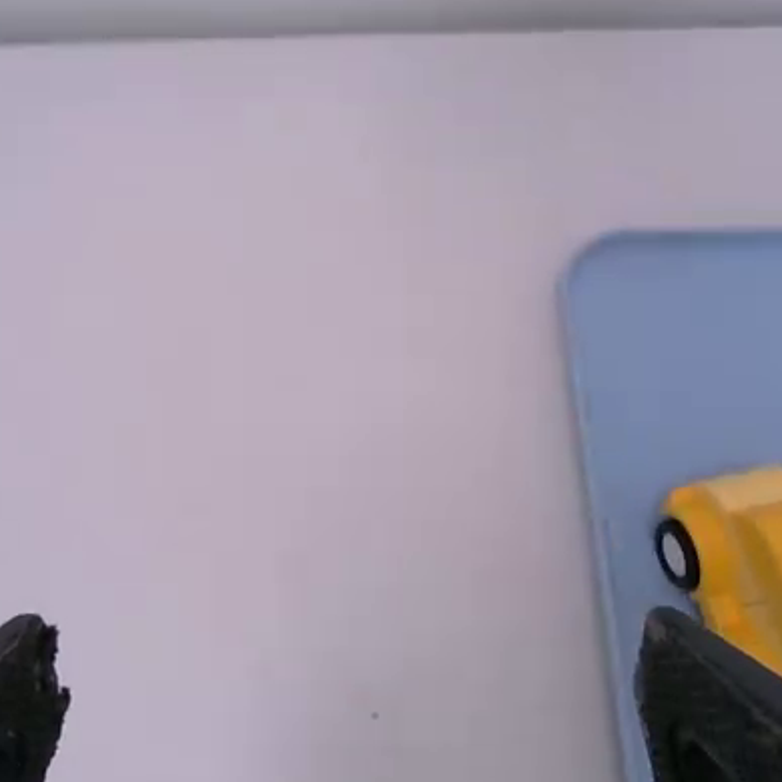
<question>If the picture stays fixed, which way must the frame move to put the black wheel in the centre, left or right?</question>
<answer>right</answer>
<question>If the image is split into two equal columns numbered 0 and 1 from the left, which holds the black wheel, column 0 or column 1?</question>
<answer>column 1</answer>
